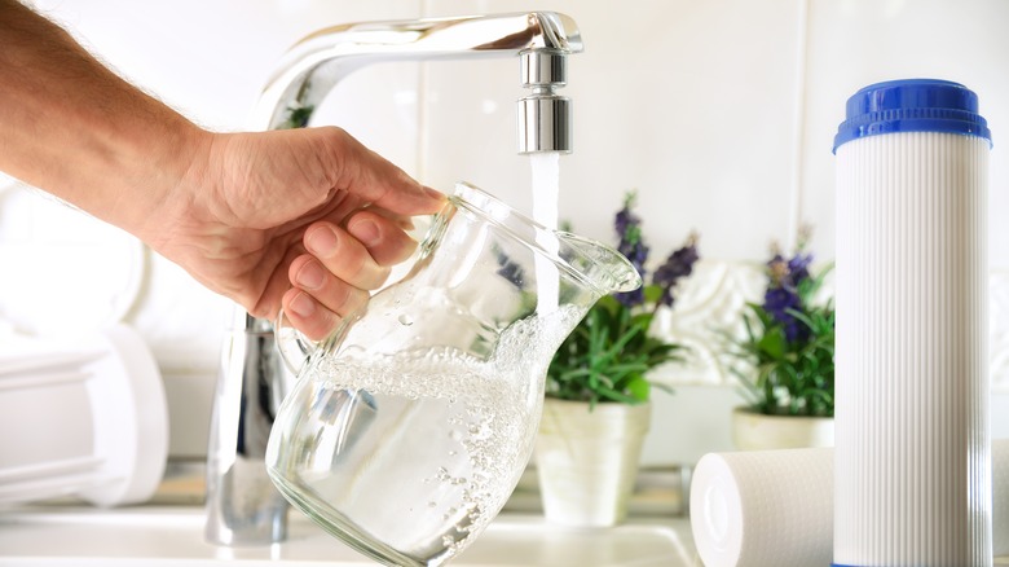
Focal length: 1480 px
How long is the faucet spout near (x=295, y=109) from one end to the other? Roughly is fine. Maybe 14 inches.
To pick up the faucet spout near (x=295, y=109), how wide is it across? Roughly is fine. About 8 inches, judging by the image.
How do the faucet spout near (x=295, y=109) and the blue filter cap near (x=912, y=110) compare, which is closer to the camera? Closer: the blue filter cap
